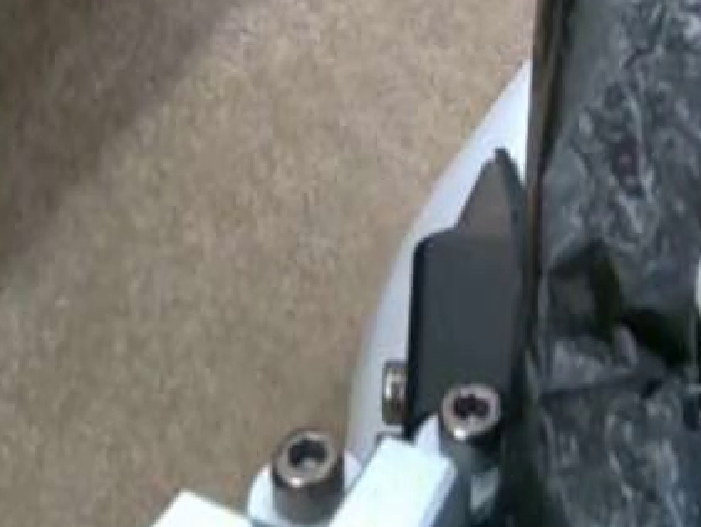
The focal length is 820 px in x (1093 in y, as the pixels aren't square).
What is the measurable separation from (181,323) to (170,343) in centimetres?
1.1

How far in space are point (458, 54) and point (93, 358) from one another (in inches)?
11.39

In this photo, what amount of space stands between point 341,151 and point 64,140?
0.162 meters

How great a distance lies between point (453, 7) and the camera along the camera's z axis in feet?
1.961

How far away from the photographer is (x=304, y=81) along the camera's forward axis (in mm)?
545

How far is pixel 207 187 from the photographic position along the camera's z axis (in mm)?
502

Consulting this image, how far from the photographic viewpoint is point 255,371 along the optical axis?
1.544 ft

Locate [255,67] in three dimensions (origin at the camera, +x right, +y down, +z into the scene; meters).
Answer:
(-0.060, -0.095, 0.540)

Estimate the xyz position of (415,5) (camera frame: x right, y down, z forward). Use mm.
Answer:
(48, -140, 590)

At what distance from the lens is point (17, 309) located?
45.2 cm

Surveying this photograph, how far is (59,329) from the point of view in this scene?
45.4cm

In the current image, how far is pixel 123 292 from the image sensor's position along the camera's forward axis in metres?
0.469

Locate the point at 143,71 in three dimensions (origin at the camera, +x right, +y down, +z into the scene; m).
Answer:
(-0.125, -0.089, 0.519)

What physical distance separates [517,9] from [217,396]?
0.321 meters

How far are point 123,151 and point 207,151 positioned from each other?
47mm

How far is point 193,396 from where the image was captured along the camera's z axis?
45.8 centimetres

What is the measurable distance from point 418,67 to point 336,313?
0.515ft

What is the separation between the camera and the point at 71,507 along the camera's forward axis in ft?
1.397
